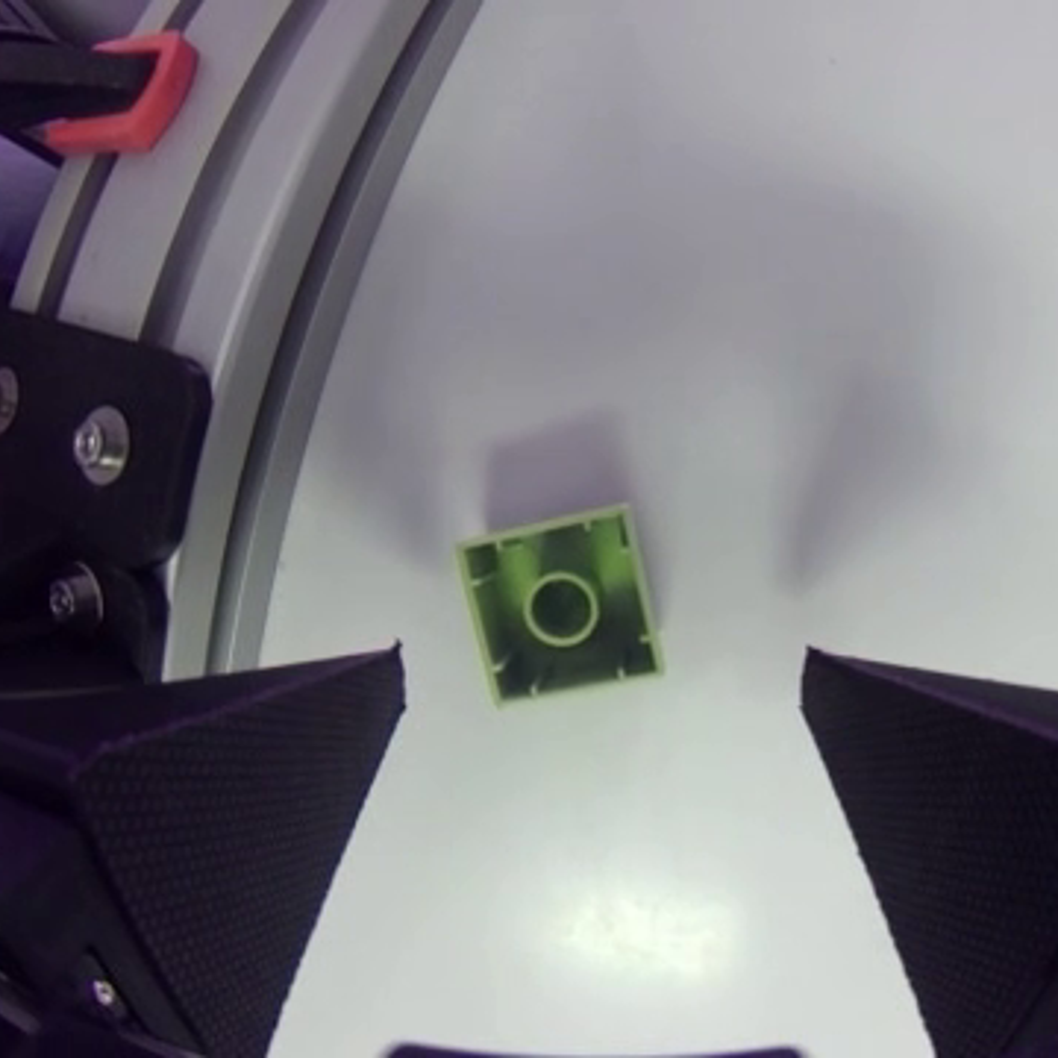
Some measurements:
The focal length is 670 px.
Could a parallel gripper set to 0.8 inches close around the lime-green square duplo brick seen at [556, 586]? Return a boolean. Answer: false
Need depth of the lime-green square duplo brick seen at [556, 586] from the camera. Round it. Answer: about 5 inches
